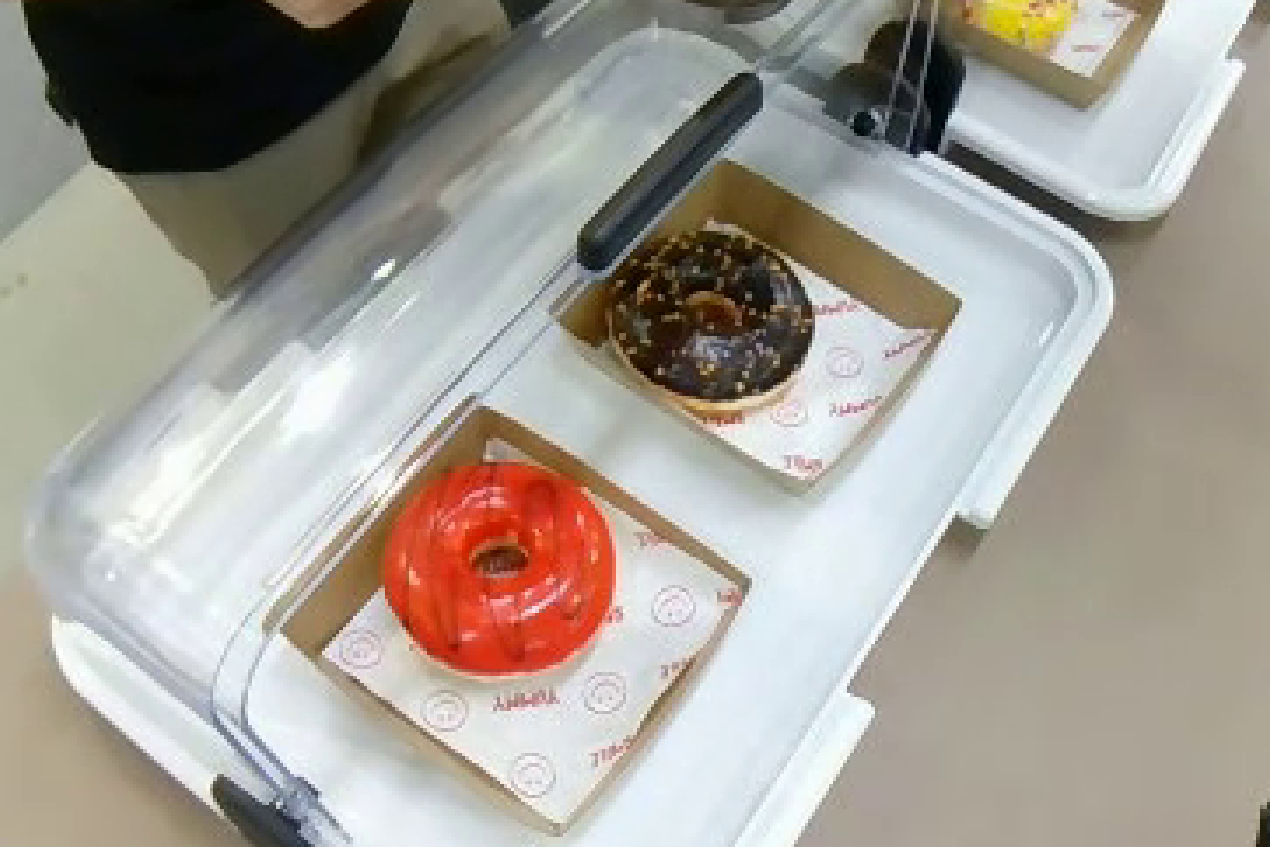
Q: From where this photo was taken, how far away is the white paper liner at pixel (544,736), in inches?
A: 19.1 inches
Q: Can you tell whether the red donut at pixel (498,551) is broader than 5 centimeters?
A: yes
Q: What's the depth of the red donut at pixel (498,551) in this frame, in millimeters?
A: 496 millimeters
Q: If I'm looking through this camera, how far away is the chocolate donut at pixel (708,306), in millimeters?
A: 569 millimeters
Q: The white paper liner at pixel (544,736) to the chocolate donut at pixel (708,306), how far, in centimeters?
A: 20.7 centimeters
